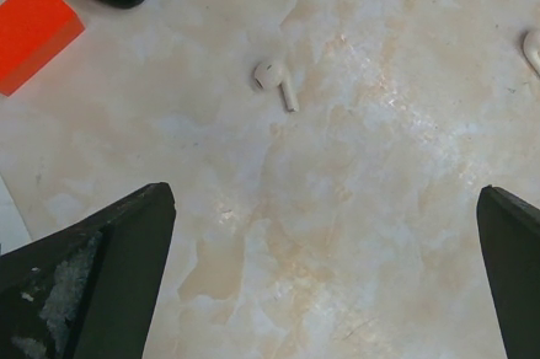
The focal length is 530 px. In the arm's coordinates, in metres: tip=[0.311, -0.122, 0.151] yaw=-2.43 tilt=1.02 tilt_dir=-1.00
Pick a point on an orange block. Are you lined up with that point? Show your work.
Orange block: at (31, 27)
Spot straight below the gripper: (265, 203)
Gap right in the image ≈ -0.111 m
Gap up in the image ≈ 0.078 m
Image right, in the arm's axes = (cos(yaw), sin(yaw)) = (cos(-2.43), sin(-2.43)) = (-0.757, -0.653)
Image up, in the arm's axes = (-sin(yaw), cos(yaw)) = (0.653, -0.757)
Move = gap right × image right + gap up × image up = -0.111 × (-0.757, -0.653) + 0.078 × (0.653, -0.757) = (0.135, 0.013) m
Goal = tip + move = (0.311, -0.122) + (0.135, 0.013) = (0.446, -0.109) m
Length of the move = √(0.135² + 0.013²) = 0.136 m
Lined up (within 0.02 m)? 0.136 ≥ 0.02, so no
